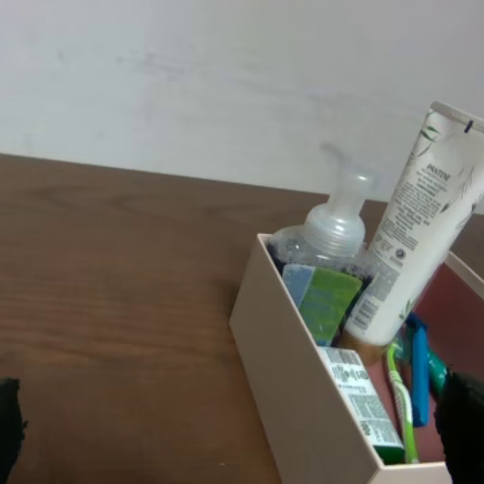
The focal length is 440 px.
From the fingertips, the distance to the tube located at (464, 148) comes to 26.7 cm.
